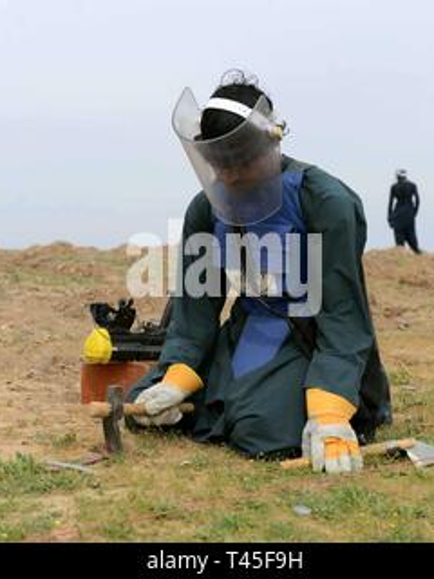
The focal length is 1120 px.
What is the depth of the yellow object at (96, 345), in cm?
564.1
